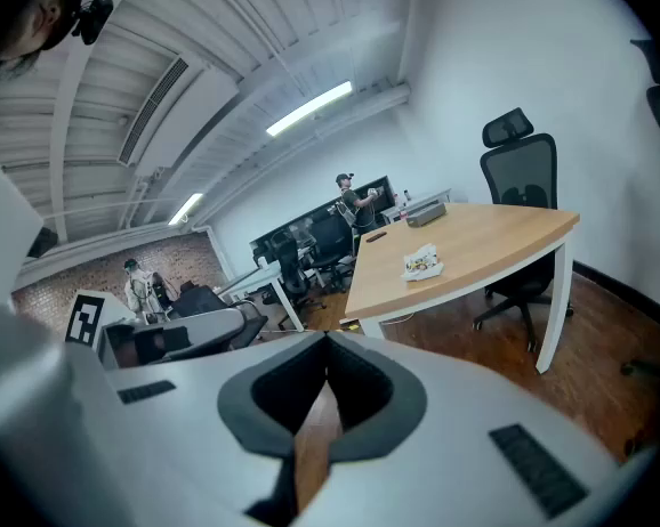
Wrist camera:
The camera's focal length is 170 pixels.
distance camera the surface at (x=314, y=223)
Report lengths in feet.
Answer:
Depth: 9.3 ft.
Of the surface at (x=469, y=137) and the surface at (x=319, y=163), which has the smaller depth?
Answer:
The surface at (x=469, y=137) is in front.
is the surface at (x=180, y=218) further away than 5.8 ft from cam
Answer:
Yes.
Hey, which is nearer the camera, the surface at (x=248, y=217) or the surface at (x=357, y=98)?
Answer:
The nearer one is the surface at (x=357, y=98).
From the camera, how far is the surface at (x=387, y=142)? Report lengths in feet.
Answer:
Close to 8.9 ft.
